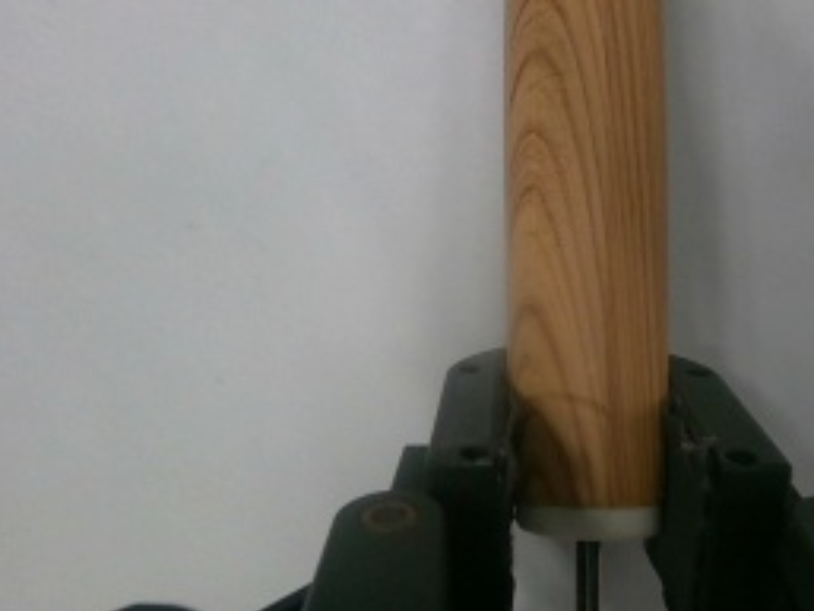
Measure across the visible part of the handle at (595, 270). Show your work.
Real size ≈ 2.0 cm
Edge pixels: (511, 270), (663, 270)
Apparent size = 663 − 511 = 152 px
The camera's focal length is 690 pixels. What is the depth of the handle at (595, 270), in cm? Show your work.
Distance = focal length × real size ÷ apparent size = 690 × 2.0 ÷ 152 = 9.1 cm
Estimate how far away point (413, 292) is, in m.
0.116
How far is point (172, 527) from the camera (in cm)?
12.1
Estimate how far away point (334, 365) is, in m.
0.118
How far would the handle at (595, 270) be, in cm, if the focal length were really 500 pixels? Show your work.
Distance = focal length × real size ÷ apparent size = 500 × 2.0 ÷ 152 = 6.6 cm
